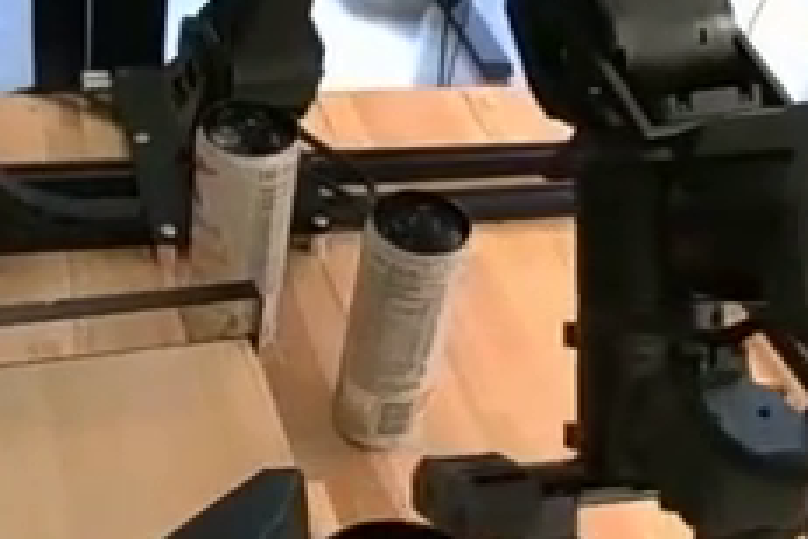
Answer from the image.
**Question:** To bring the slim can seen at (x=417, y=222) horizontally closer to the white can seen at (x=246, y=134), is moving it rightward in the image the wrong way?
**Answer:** yes

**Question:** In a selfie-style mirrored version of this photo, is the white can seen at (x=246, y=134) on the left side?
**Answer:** no

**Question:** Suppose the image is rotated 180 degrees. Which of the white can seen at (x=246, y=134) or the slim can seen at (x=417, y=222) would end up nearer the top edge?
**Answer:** the slim can

